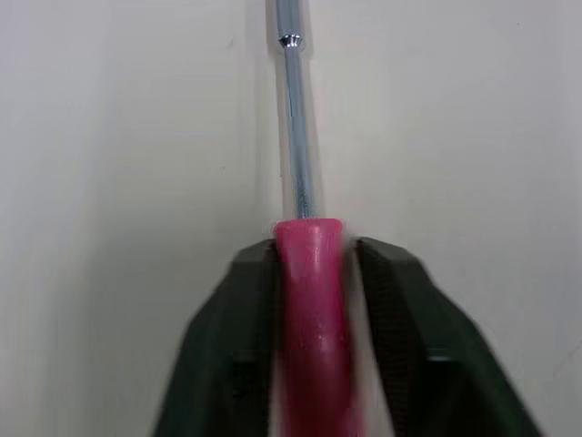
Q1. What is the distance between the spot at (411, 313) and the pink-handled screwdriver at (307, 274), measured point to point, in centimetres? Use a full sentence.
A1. The distance from the spot at (411, 313) to the pink-handled screwdriver at (307, 274) is 3.0 cm.

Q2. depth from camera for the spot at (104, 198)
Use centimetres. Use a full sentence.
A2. Seen from the camera, the spot at (104, 198) lies at a depth of 11.0 cm.

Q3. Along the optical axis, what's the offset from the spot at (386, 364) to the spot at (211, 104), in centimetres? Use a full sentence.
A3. Behind the spot at (386, 364), at a greater camera distance, sits the spot at (211, 104), by 3.7 cm.

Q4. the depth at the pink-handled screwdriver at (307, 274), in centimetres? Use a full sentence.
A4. The depth of the pink-handled screwdriver at (307, 274) is 8.9 cm.

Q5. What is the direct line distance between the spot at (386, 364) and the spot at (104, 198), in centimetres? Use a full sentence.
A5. The real-world distance between the spot at (386, 364) and the spot at (104, 198) is approximately 9.3 cm.

